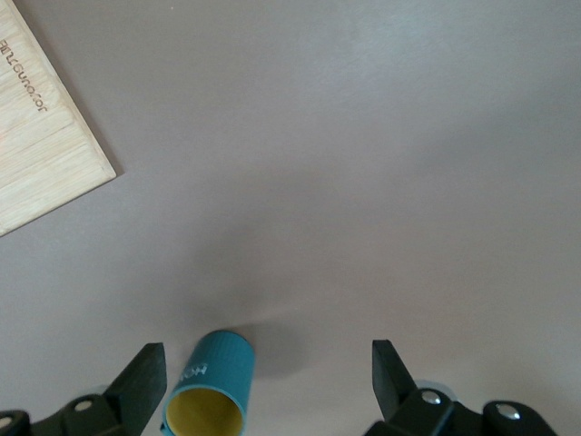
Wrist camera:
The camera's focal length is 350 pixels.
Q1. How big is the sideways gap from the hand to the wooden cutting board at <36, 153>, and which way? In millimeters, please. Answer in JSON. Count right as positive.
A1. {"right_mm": -255}

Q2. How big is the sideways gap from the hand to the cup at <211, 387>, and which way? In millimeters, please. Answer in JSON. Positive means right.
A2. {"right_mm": -60}

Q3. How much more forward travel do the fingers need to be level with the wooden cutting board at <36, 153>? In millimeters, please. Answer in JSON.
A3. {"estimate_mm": 217}

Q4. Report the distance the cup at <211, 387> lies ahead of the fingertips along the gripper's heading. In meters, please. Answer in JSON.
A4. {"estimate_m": 0.139}

